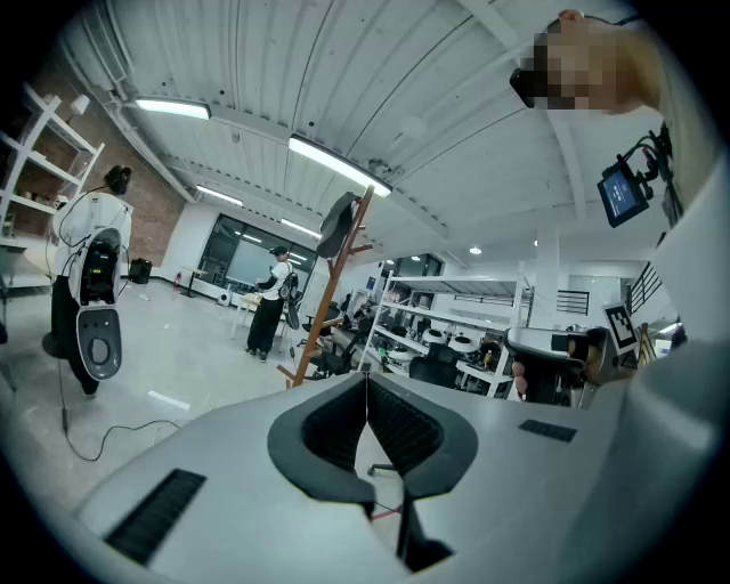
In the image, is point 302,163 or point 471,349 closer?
point 471,349

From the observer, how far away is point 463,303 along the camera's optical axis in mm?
7261

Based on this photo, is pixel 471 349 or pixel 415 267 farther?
pixel 415 267

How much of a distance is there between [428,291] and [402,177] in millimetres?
1853

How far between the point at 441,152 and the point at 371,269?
15.704ft

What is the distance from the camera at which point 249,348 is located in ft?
7.33

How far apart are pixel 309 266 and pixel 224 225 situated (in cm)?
292.8

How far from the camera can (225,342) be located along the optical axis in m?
2.31

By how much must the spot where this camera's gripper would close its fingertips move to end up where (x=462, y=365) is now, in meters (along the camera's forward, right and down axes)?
(1.211, 0.863, 0.601)

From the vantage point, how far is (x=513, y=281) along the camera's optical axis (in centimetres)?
120.5

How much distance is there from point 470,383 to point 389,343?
199.5cm

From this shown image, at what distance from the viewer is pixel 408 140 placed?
1319mm

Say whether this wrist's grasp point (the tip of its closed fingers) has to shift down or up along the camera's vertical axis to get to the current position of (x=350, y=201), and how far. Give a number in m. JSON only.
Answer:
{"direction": "up", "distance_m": 0.392}

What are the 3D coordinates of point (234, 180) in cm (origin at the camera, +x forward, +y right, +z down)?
(268.5, -263.2, -226.3)

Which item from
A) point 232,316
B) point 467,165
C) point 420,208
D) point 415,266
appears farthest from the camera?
point 415,266

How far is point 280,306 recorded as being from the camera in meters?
2.33

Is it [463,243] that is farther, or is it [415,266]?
[415,266]

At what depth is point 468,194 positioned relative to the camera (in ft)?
5.61

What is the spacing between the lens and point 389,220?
295.8cm

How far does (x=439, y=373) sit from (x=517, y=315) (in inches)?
30.41

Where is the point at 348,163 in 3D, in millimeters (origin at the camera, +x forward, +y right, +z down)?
(1464, -143, -1251)

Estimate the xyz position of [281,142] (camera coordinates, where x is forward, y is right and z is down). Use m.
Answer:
(1.441, -0.902, -1.647)

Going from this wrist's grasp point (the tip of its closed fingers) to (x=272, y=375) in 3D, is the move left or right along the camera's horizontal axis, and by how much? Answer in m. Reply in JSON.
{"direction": "left", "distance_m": 1.199}

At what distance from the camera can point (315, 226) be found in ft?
13.78

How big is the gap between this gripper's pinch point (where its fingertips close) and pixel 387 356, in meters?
2.34

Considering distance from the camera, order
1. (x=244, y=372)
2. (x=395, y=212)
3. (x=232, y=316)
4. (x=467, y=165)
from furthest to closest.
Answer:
(x=232, y=316) → (x=395, y=212) → (x=244, y=372) → (x=467, y=165)

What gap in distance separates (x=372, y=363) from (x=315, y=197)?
337.8 centimetres
